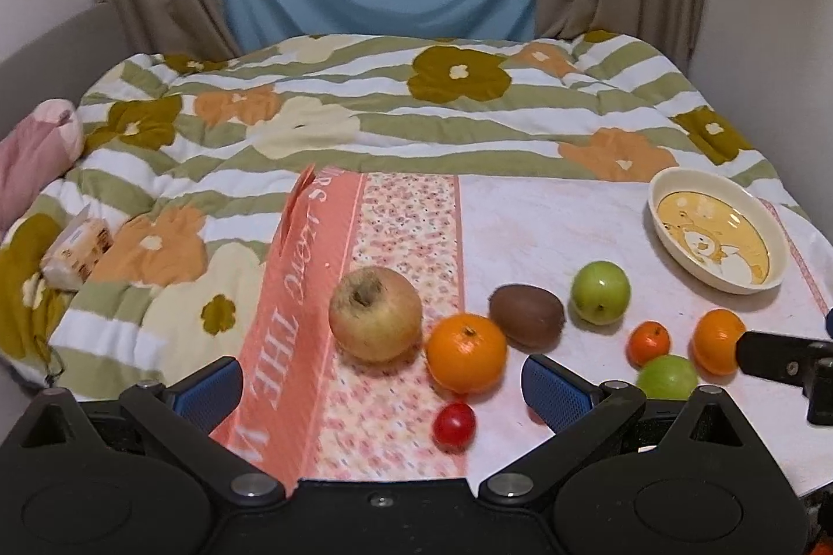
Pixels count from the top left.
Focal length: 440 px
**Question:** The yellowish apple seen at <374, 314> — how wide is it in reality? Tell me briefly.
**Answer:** 7.0 centimetres, roughly.

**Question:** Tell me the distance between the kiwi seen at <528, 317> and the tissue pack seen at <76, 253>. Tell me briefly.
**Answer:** My estimate is 72.4 centimetres.

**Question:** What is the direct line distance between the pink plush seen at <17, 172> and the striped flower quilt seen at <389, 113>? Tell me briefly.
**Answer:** Just about 87.2 centimetres.

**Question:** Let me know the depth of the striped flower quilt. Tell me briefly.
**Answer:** Around 95.7 centimetres.

